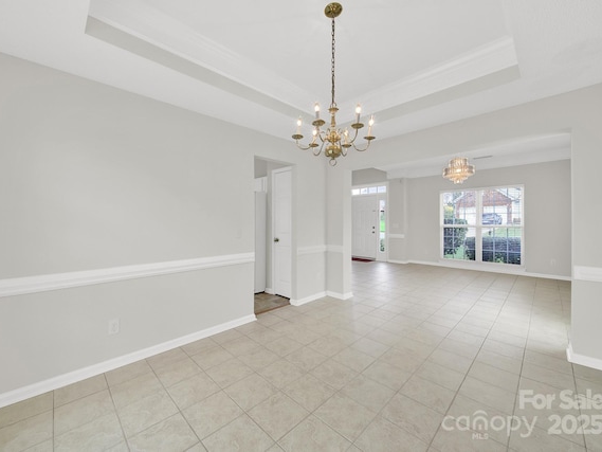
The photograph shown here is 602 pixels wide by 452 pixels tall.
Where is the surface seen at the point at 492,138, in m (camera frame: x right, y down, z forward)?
(2.19, -1.01, 3.09)

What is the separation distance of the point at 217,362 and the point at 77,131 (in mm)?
2484

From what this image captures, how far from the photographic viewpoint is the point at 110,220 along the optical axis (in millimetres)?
2366

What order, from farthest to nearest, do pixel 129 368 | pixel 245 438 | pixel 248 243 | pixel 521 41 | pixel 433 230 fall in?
pixel 433 230 > pixel 248 243 > pixel 129 368 > pixel 521 41 > pixel 245 438

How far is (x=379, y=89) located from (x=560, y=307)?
4.40 m

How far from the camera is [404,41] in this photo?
235 cm

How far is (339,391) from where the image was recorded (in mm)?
2161

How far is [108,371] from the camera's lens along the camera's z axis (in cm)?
234

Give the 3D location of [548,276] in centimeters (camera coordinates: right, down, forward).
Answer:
(570, 118, 628)

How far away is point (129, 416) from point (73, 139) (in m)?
2.28

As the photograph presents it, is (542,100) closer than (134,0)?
No

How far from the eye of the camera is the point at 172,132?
2.77 meters

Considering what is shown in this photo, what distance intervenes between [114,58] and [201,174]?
4.20 feet

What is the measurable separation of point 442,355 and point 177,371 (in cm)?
266

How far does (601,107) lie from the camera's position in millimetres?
2517

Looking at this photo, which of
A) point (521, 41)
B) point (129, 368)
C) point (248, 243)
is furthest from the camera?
point (248, 243)

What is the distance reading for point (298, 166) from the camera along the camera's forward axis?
4.24 meters

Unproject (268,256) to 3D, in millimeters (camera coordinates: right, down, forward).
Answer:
(-642, 586, 4921)

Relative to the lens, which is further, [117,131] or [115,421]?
[117,131]

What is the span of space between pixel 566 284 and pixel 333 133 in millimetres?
6656

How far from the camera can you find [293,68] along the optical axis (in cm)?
271

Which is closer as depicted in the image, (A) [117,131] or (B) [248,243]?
(A) [117,131]

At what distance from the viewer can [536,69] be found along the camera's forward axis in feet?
7.57
